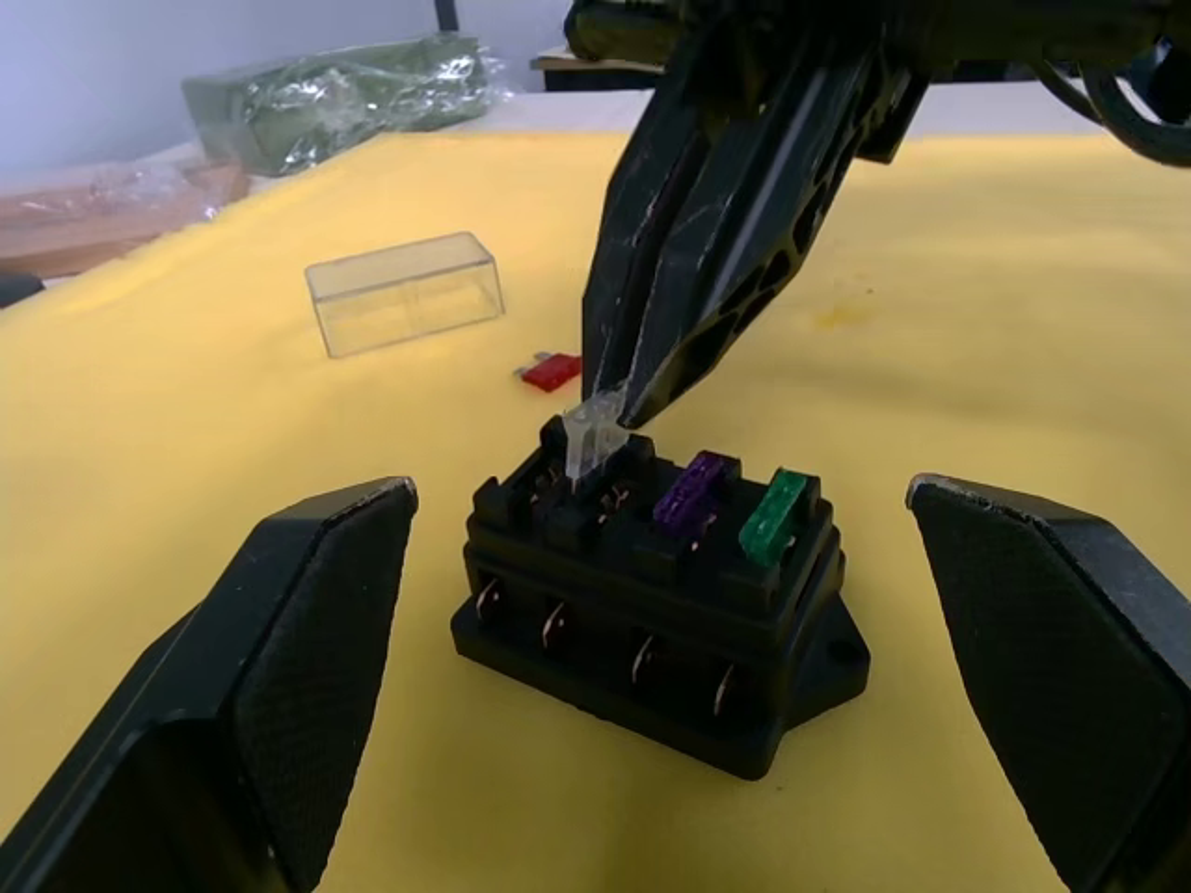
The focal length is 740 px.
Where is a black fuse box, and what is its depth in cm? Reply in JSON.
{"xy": [704, 650], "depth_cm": 12.1}
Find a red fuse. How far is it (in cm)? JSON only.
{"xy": [555, 371], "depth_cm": 23.5}
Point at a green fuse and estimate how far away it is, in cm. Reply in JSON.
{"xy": [767, 531], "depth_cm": 12.0}
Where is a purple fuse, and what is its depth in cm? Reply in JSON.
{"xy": [683, 510], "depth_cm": 12.5}
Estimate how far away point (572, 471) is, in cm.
13.2
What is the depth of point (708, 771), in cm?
12.3
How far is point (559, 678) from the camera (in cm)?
13.4
